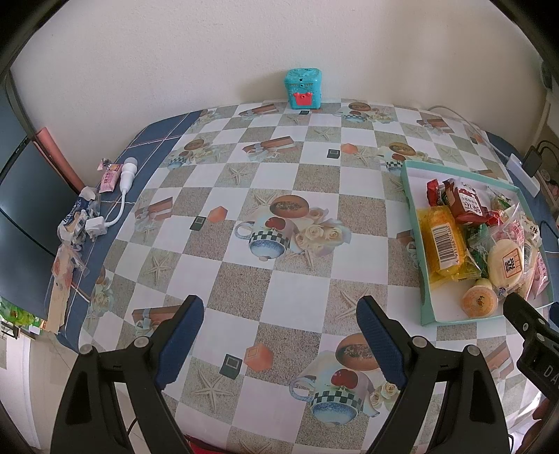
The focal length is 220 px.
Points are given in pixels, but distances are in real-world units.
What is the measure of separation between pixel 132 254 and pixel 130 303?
86mm

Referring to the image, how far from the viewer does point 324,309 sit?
0.697 ft

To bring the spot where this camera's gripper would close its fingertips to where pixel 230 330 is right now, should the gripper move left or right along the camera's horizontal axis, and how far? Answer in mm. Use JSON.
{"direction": "left", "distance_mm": 52}

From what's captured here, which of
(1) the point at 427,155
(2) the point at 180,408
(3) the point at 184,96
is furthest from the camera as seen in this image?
(3) the point at 184,96

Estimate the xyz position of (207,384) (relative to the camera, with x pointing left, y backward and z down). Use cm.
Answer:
(7.7, -18.4, 15.5)

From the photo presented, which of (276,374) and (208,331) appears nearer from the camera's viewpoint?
(276,374)

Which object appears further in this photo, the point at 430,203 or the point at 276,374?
the point at 430,203

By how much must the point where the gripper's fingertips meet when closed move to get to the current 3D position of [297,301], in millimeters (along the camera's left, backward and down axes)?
(-21, -91, 30)

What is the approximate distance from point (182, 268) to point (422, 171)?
38.1 cm

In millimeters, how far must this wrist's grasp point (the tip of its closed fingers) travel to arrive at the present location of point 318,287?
106

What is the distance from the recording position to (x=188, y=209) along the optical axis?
320 millimetres

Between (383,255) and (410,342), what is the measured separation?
0.180 m

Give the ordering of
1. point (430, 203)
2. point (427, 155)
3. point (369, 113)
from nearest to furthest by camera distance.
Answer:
1. point (430, 203)
2. point (427, 155)
3. point (369, 113)

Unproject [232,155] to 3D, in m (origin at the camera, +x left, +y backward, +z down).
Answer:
(0.087, -0.374, -0.159)

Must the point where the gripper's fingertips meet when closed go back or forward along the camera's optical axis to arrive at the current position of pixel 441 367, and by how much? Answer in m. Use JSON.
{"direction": "back", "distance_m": 0.079}

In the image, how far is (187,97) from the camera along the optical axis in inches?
19.88

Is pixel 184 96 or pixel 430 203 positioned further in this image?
pixel 184 96

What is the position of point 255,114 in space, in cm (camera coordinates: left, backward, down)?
(5.5, -45.0, -30.2)

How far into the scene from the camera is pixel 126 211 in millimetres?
355

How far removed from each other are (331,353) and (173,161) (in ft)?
1.508

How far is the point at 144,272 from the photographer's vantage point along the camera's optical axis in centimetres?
27.2

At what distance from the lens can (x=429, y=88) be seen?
32.7 centimetres

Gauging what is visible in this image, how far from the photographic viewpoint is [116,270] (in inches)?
11.15

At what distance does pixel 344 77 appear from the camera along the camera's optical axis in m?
0.389

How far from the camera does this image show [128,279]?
0.271m

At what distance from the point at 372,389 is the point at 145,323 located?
281mm

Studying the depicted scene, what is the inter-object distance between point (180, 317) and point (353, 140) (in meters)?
0.383
